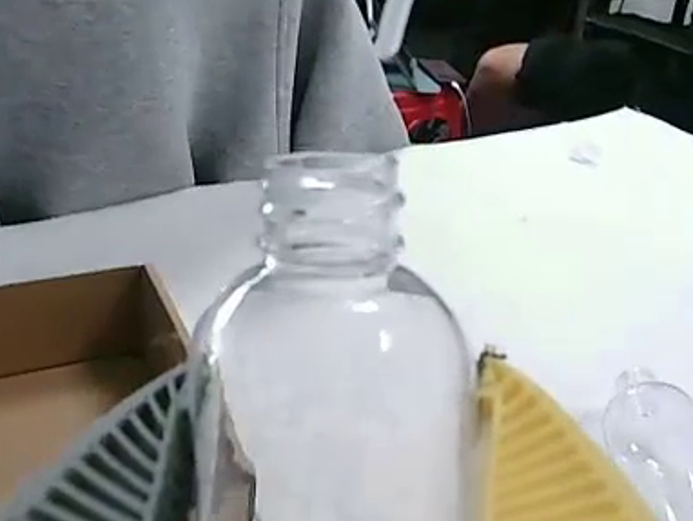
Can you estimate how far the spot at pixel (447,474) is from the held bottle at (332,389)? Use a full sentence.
Between the held bottle at (332,389) and the spot at pixel (447,474), the distance is 0.019 m.
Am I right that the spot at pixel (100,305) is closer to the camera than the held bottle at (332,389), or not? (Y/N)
N
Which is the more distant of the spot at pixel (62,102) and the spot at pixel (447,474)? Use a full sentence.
Given the spot at pixel (62,102) and the spot at pixel (447,474), the farther one from the lens is the spot at pixel (62,102).
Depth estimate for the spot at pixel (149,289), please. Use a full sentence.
Looking through the camera, the spot at pixel (149,289) is about 0.369 m away.
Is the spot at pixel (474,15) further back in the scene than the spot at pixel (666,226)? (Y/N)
Y
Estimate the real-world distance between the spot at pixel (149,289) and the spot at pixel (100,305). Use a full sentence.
As the crow flies, the spot at pixel (149,289) to the spot at pixel (100,305) is 0.031 m.
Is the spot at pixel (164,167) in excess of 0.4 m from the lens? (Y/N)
Y
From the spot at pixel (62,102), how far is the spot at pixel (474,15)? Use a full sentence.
The real-world distance between the spot at pixel (62,102) and the spot at pixel (474,15) is approximately 1.718 m.
